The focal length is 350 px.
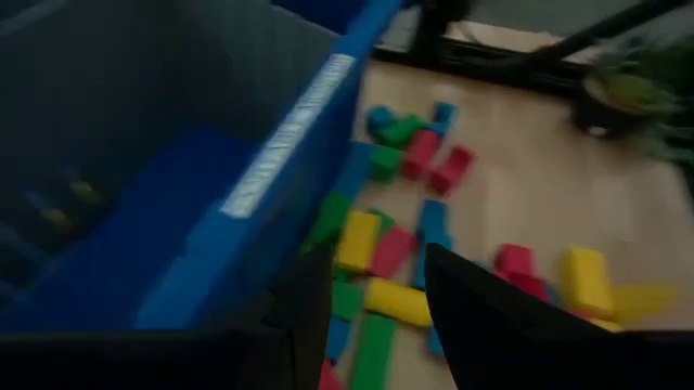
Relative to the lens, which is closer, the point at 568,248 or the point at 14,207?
the point at 14,207

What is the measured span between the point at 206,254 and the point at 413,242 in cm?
26.1

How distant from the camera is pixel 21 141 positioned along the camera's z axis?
0.248 meters

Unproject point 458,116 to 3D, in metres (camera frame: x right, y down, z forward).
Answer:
(0.156, -0.117, 0.504)

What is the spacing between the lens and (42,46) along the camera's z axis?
0.242m

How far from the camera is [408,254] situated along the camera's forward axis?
36.4cm

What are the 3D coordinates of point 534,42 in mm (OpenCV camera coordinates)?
(327, -275, 617)

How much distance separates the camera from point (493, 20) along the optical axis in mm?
710

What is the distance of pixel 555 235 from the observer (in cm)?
39.3

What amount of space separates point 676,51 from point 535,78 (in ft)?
0.522

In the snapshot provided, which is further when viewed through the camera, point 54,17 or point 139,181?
point 139,181

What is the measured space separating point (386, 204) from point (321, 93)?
0.225m

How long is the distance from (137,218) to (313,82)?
268 mm

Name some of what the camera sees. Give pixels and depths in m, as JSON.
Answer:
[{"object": "blocks", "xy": [396, 303], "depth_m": 0.309}]

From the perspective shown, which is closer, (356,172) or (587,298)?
(587,298)

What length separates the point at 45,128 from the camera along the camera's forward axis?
0.860ft

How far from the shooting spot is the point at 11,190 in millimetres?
252

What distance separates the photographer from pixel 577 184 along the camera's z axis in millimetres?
440
